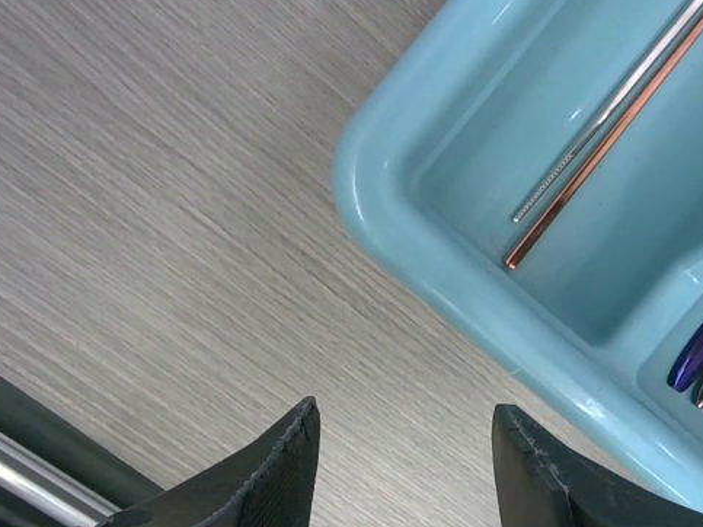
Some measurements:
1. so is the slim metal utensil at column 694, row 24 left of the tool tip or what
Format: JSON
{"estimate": false}
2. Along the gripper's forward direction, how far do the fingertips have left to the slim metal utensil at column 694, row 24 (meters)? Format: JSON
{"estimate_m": 0.195}
